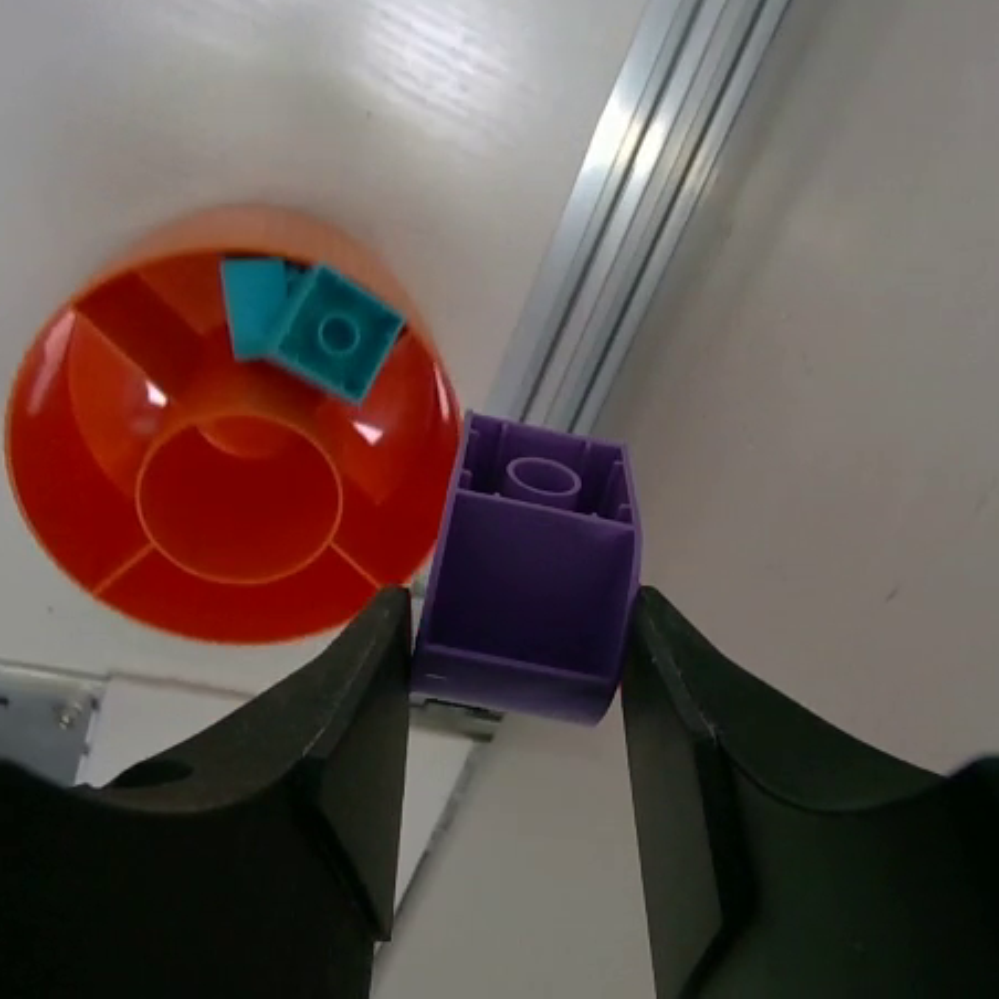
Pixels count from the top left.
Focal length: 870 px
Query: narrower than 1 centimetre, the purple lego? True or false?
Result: false
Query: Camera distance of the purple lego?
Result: 14.2 centimetres
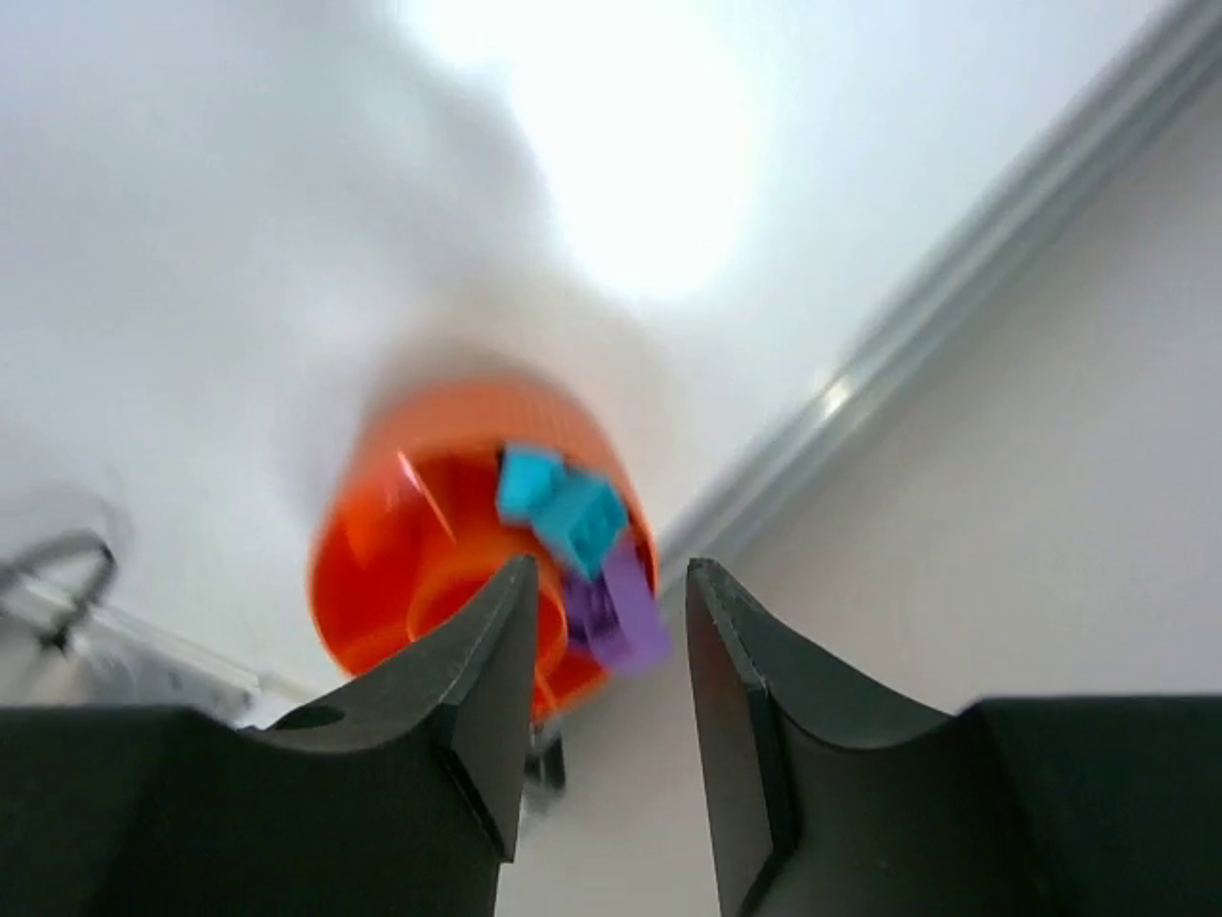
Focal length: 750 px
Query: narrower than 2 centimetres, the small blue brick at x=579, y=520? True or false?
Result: false
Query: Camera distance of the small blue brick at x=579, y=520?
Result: 30.5 centimetres
